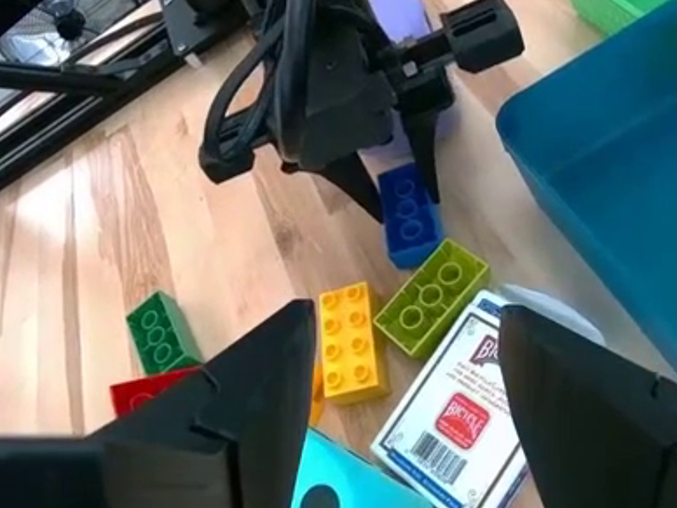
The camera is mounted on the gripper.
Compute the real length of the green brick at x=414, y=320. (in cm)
6.4 centimeters
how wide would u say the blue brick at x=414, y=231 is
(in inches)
1.3 inches
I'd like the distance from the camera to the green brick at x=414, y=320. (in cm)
31.6 centimeters
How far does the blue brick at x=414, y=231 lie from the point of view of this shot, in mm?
343 millimeters
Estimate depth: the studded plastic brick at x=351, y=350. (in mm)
314 millimeters
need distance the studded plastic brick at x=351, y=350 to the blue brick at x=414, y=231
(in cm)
8.1 centimeters
